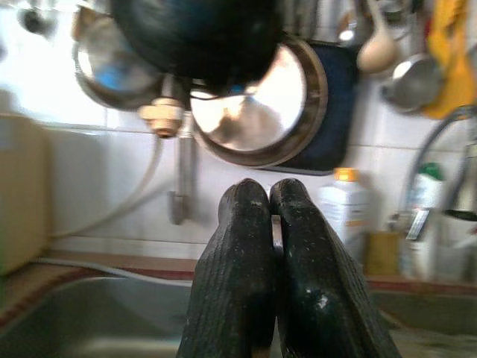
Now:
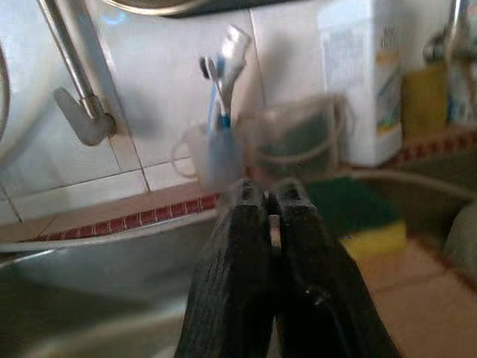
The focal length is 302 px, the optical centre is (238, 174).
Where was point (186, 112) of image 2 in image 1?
hidden
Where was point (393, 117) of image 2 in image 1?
[354, 259]
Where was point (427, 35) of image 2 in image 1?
[387, 214]
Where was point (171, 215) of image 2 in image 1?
hidden
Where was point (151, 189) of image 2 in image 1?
[194, 258]
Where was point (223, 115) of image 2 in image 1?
hidden
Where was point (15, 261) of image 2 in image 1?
[106, 278]
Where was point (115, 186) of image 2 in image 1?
[173, 250]
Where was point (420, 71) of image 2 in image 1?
[381, 233]
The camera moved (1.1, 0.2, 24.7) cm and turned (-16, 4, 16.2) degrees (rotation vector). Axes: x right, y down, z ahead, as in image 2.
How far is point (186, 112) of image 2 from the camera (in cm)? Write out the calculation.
Same point in image 1: hidden, so can't triangulate
Depth by eye: about 40.2 cm
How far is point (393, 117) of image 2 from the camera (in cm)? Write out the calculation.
Same point in image 1: (354, 259)
Lens distortion: small
Without the rotation = (354, 259) rotated by (16, -4, -16.2) degrees = (335, 142)
Shift in x = 335 - 393 = -58 px
Pixels from centre = 335 - 238 = 97 px
Depth = (focal length * move right - pixels from centre * move ahead) / shift = (302 * 1.1 - 97 * 24.7) / (-58) = (332.2 - 2395.9) / (-58) = -2063.7 / (-58) = 35.6 cm
